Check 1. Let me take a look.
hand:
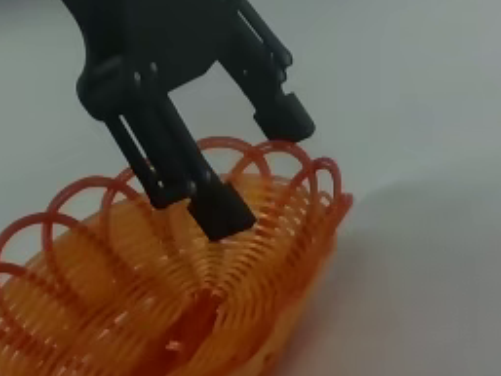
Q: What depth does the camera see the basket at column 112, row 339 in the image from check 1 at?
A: 39.6 cm
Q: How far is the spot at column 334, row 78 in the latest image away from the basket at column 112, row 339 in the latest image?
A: 24.0 cm
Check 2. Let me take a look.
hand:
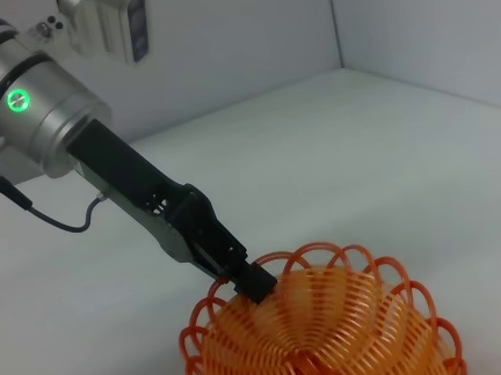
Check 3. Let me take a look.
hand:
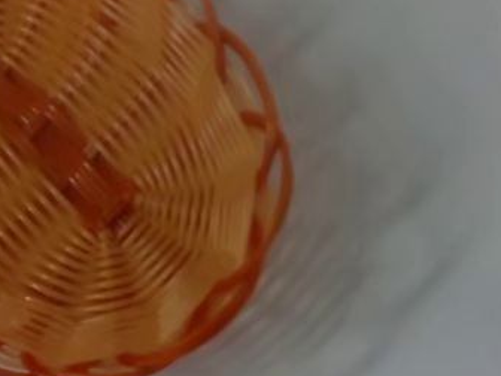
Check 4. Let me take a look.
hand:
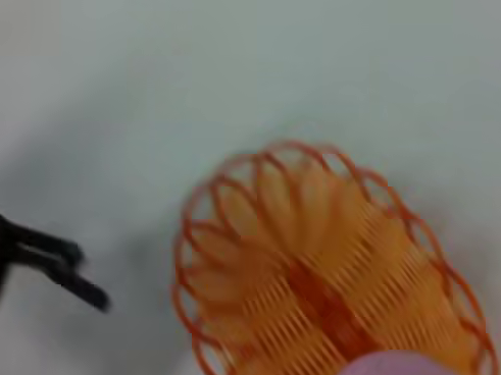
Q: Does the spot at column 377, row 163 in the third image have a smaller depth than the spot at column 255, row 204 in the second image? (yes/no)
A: yes
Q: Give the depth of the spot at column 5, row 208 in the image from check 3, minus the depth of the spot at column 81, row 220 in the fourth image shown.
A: -14.8 cm
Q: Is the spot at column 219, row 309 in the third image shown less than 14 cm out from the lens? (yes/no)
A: no
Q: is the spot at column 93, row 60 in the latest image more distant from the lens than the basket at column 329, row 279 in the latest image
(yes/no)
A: yes
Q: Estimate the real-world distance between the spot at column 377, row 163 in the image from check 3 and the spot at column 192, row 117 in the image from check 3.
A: 5.4 cm
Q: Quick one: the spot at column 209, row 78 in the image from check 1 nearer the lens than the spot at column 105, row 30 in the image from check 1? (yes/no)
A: no
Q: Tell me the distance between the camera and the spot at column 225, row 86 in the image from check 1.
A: 61.2 cm
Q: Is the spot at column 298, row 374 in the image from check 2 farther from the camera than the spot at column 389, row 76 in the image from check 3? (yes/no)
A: yes
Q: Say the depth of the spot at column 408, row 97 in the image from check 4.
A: 36.0 cm
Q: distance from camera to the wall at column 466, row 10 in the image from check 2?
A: 65.5 cm
